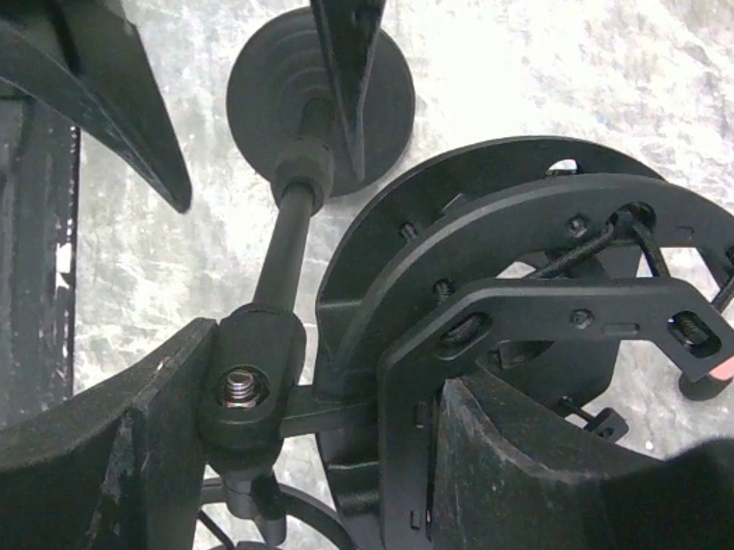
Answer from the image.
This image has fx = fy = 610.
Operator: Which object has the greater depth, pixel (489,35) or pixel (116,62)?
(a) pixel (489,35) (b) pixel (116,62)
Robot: a
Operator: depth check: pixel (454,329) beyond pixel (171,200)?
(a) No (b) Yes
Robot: a
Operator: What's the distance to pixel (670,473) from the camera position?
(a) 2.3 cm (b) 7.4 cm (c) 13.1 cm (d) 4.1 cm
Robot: d
